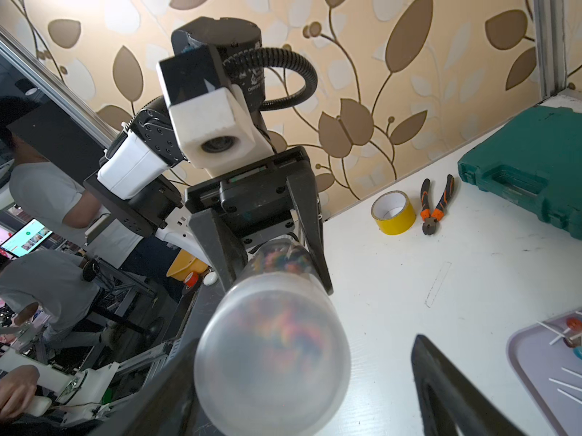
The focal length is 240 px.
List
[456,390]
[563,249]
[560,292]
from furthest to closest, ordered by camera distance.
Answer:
[563,249] → [560,292] → [456,390]

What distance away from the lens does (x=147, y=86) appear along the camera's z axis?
2.111 feet

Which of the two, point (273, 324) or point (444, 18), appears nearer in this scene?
point (273, 324)

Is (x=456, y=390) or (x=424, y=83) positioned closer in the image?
(x=456, y=390)

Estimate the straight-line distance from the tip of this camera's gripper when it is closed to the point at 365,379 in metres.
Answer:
0.383

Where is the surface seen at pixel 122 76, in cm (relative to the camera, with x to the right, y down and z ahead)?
(-42.6, -33.6, 63.6)

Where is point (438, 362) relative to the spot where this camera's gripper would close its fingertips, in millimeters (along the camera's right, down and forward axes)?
(43, -5, -17)

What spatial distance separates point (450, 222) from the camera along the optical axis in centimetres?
47.8

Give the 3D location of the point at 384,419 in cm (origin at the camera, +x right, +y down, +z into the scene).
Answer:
(13.6, 27.1, 35.2)

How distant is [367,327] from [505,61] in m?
0.645

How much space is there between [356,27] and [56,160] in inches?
36.11

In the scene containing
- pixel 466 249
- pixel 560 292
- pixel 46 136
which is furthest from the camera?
pixel 46 136

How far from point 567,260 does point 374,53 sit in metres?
0.512

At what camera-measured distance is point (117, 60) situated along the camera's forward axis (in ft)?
2.021

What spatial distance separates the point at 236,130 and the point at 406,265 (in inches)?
18.38

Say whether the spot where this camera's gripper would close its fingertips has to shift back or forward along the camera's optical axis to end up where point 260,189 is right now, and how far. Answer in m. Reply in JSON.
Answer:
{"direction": "forward", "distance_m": 0.078}

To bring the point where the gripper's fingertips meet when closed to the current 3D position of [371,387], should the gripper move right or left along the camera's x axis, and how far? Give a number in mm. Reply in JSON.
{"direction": "right", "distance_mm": 123}

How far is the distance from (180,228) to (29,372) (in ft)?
2.585

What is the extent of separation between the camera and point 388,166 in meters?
0.707

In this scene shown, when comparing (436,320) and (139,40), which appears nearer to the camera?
(436,320)

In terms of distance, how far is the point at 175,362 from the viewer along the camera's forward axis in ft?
0.268

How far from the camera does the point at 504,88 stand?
569 millimetres

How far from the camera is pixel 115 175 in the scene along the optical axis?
0.356 meters

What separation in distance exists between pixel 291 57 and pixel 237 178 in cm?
8.1

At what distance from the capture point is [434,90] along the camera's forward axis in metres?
0.585

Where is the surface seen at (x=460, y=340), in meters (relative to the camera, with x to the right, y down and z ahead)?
(0.250, 0.168, 0.350)

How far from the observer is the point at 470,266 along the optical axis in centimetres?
40.2
